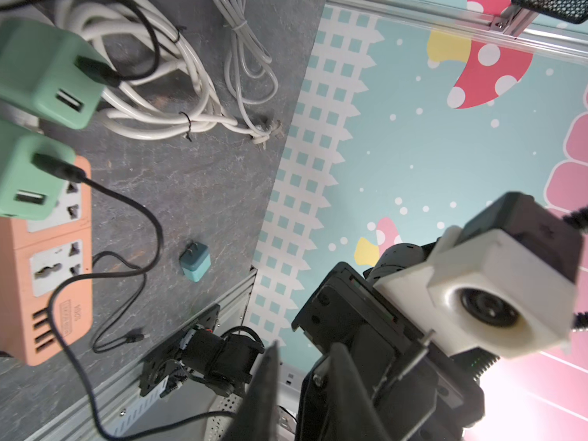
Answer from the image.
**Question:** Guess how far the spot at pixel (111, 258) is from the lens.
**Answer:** roughly 286mm

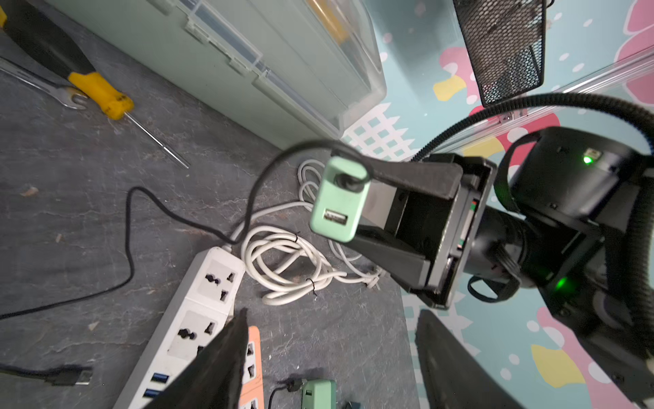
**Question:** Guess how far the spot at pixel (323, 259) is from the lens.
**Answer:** roughly 391mm

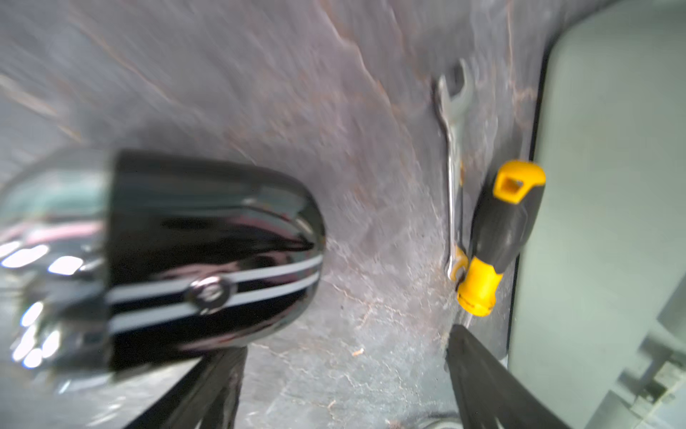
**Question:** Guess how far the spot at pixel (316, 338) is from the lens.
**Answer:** roughly 134mm

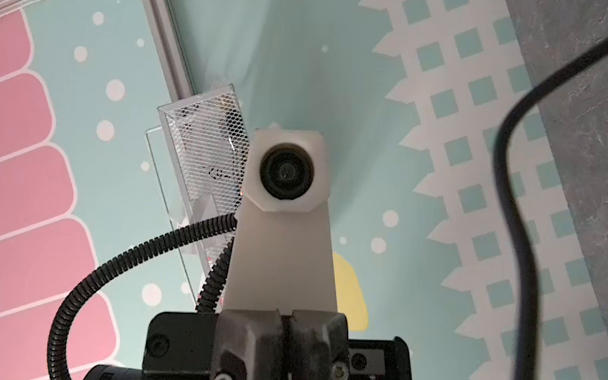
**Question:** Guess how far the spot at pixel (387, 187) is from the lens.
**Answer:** roughly 657mm

